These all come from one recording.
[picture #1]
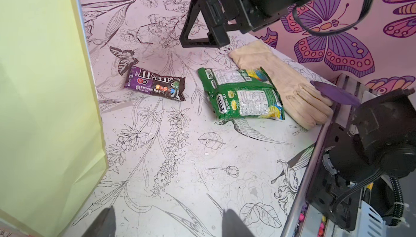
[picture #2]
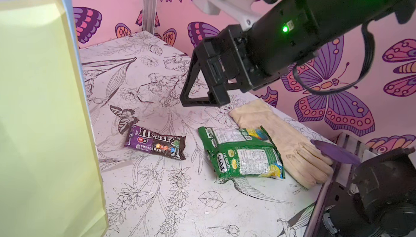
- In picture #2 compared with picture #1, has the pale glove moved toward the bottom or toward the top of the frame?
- toward the bottom
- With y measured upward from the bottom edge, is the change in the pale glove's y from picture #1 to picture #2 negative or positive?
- negative
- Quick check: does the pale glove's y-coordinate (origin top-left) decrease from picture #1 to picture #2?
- no
